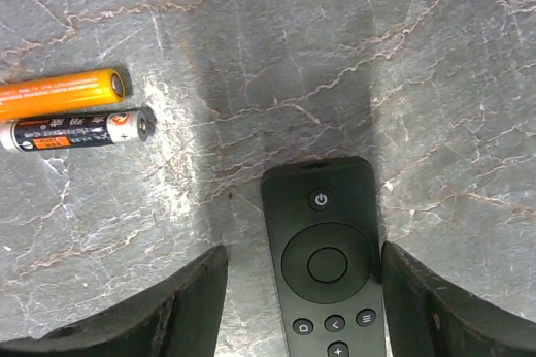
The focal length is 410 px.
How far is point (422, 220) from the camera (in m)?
0.152
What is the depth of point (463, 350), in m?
0.072
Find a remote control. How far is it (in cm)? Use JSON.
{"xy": [319, 203], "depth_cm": 13.2}
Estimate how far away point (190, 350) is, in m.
0.107
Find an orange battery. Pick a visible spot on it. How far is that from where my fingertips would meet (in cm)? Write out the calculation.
Where the fingertips would meet: pixel (302, 257), depth ≈ 14.9 cm
Orange battery: pixel (92, 89), depth ≈ 11.9 cm
Forward = object depth - fingertip depth = 11.9 - 14.9 = -3.0 cm
Right of the fingertips ≈ -6.2 cm
Down from the fingertips ≈ -5.3 cm
Total distance = √(forward² + right² + down²) = √((-3.0)² + (-6.2)² + (-5.3)²) = 8.7 cm
